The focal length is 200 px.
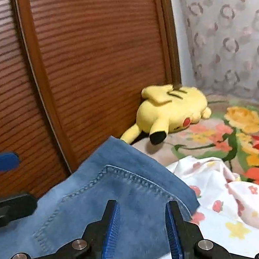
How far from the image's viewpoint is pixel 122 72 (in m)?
0.800

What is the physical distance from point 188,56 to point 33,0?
1.501 m

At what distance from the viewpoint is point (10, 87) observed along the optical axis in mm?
505

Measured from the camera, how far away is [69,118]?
673mm

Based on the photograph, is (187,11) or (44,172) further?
(187,11)

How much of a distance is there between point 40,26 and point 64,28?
0.083 meters

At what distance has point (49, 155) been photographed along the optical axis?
636 mm

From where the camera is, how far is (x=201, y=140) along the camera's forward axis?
2.386 feet

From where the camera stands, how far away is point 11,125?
525mm

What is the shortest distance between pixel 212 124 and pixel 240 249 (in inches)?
29.07

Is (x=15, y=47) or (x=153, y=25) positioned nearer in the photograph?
(x=15, y=47)

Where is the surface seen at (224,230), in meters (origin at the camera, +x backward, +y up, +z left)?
(-0.167, -0.096, -0.092)

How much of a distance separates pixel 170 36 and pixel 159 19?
12.1 centimetres

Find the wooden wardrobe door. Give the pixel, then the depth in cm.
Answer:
(79,40), 63.8 cm

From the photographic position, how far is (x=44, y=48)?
1.831 feet

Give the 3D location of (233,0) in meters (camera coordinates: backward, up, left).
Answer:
(-1.227, 1.042, -0.769)

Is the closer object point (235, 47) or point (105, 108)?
point (105, 108)

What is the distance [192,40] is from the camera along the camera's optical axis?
1.628m
